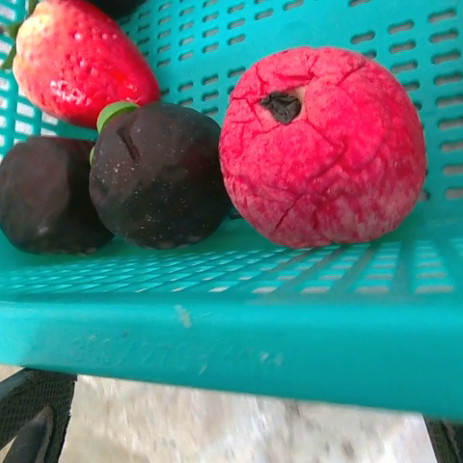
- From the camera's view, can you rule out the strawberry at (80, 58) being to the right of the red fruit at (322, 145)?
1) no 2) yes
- 2
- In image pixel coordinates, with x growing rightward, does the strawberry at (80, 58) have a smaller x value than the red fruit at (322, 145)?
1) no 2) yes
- 2
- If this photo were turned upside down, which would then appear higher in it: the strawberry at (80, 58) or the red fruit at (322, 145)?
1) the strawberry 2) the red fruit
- 2
